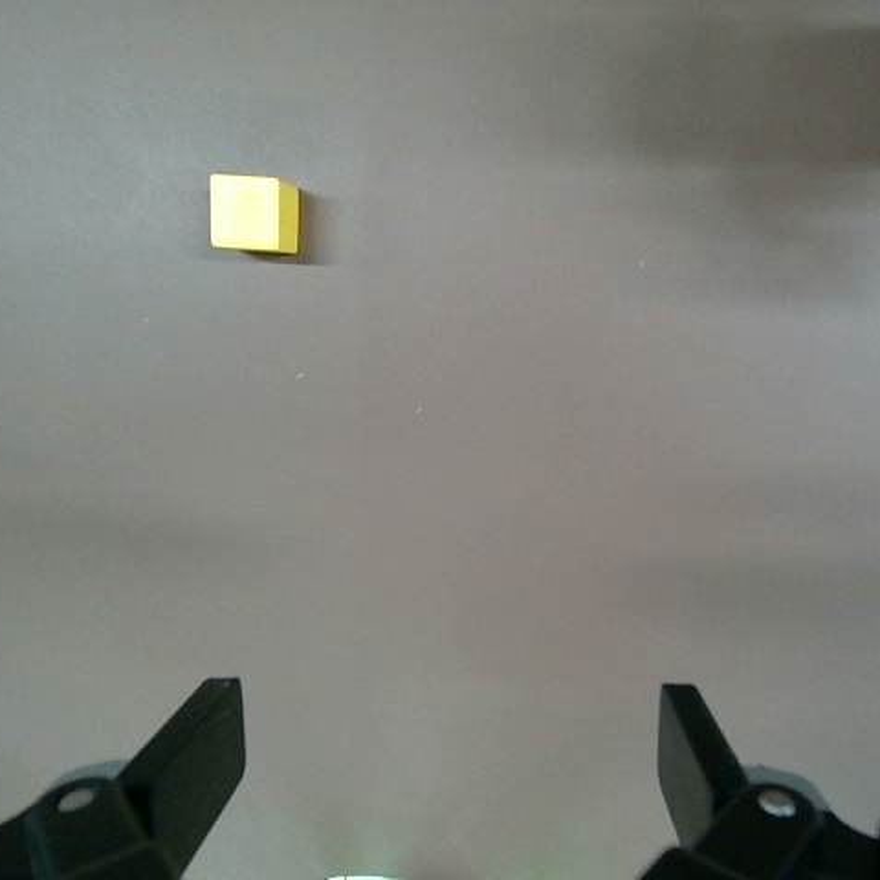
Please report the left/right offset of the small bright yellow cube from the gripper. No need to be exact.
16 cm to the left
Tell me whether the jaws would still fall short of the small bright yellow cube once pushed 66 cm along their axis.
Nope
To point directly at the small bright yellow cube, which way does the arm need to shift in the wrist camera view, upward or downward?
Up
